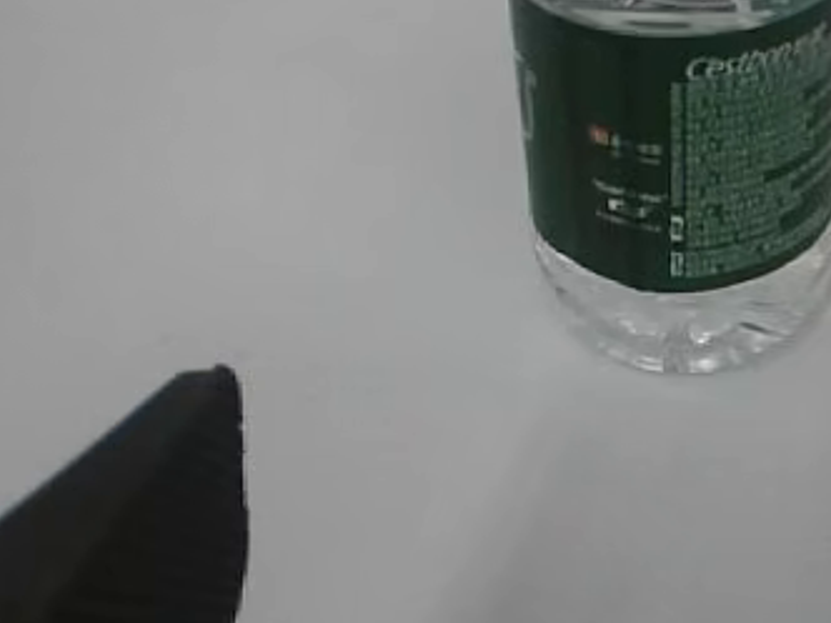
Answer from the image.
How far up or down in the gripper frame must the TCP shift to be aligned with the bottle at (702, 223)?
Move the gripper 23 mm down.
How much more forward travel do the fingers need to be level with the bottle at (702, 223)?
The bottle at (702, 223) is 88 mm ahead.
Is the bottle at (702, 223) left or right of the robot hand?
I'd say right.
